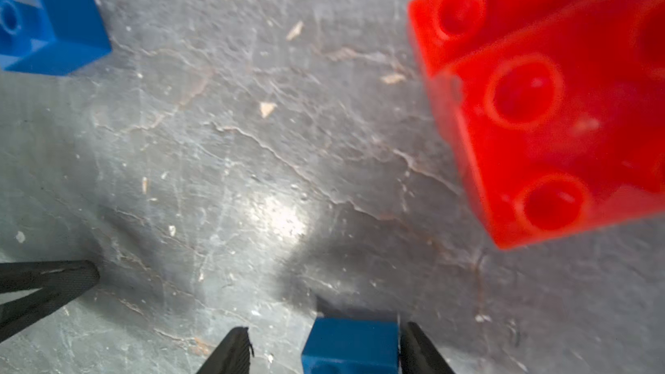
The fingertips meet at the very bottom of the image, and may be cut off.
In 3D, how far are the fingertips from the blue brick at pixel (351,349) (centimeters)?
1.0

